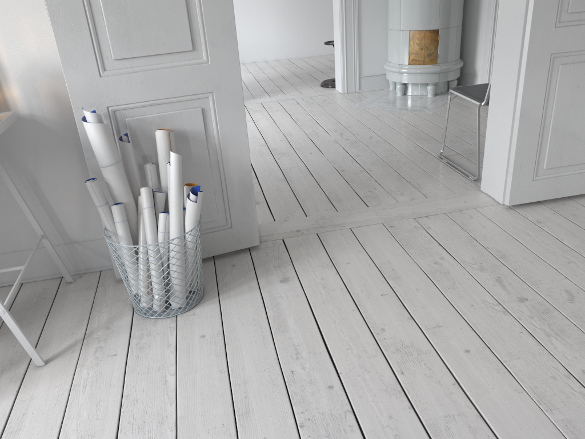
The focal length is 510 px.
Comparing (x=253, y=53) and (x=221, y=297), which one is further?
(x=253, y=53)

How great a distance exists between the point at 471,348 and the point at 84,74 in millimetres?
1698

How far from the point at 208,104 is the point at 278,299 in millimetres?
854

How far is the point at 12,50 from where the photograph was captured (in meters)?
1.93

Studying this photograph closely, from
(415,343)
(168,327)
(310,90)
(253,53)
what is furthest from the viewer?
(253,53)

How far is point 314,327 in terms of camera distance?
1882 mm

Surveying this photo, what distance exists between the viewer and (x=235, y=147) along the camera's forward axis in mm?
2201

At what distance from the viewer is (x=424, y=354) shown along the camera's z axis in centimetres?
171

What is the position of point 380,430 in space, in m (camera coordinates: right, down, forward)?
(0.25, 0.61, 1.44)

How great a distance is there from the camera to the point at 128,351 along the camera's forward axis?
72.1 inches

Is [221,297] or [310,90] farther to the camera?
[310,90]

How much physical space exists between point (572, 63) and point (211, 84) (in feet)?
5.51

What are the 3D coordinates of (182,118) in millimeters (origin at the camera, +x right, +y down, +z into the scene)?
(-450, -405, 2073)

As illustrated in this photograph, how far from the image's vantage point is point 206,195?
2.24 m

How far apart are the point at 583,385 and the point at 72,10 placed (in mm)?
2089

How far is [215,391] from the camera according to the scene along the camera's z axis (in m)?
1.62

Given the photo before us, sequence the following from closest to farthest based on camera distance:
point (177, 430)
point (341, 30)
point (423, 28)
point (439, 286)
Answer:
point (177, 430), point (439, 286), point (423, 28), point (341, 30)

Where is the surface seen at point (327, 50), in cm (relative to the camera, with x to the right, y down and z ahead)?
(54, -262, 792)

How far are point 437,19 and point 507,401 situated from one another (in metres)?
3.99

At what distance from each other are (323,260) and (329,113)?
2.64m

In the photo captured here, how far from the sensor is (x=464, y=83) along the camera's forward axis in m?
5.22

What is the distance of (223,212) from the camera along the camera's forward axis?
2.31 meters

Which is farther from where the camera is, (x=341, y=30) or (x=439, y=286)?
(x=341, y=30)
